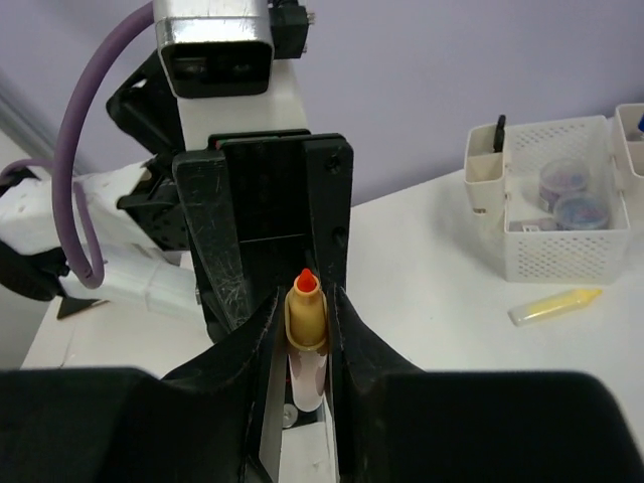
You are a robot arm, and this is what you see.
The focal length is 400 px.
Input: What's the range from the camera to point <398, 346>? Roughly is fine.
Output: I'd estimate 52 cm.
Input: Which is closer to the camera if you compare point <145, 189> and point <202, 52>?
Output: Should be point <202, 52>.
Input: Estimate the camera's range to point <332, 226>. Roughly is fine.
Output: I'd say 18 cm.
Input: Distance of point <60, 72> from the lens? Roughly is fine.
Output: 52 cm, roughly.
Input: How much is the distance from point <370, 246> to point <202, 52>? Roughly is fine.
Output: Around 52 cm.
